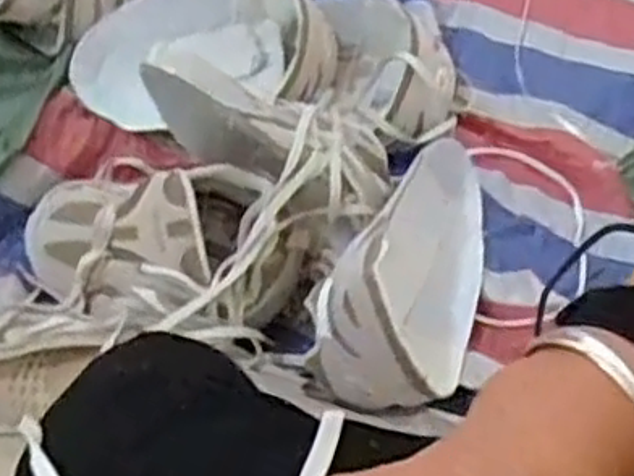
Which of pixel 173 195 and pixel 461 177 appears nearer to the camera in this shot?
pixel 173 195

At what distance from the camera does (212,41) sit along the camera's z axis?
0.960 metres

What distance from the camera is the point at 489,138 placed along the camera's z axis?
0.945 m

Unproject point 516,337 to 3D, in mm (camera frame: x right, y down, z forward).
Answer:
(170, 85, 832)

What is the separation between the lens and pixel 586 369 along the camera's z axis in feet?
1.000

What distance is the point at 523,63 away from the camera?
3.363ft

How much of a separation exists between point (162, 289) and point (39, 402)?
0.128 meters

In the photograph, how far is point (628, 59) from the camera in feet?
3.320

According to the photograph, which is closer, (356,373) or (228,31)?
(356,373)

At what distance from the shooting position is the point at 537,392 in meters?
0.303

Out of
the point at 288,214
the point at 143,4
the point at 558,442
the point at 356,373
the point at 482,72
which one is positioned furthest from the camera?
the point at 482,72

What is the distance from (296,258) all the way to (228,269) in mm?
55

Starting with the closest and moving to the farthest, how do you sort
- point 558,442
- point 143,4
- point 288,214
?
point 558,442
point 288,214
point 143,4

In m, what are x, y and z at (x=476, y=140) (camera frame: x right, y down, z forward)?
(0.152, -0.093, 0.944)

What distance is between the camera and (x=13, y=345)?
786mm

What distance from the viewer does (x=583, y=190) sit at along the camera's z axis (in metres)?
0.913

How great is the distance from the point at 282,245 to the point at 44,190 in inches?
9.94

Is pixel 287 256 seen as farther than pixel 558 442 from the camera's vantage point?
Yes

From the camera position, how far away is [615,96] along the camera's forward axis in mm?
1020

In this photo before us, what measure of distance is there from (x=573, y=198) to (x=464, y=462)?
656 mm

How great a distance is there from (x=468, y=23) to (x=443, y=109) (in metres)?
0.199

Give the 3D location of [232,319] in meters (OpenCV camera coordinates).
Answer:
(-0.065, 0.063, 0.773)

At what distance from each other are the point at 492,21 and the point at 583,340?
776mm
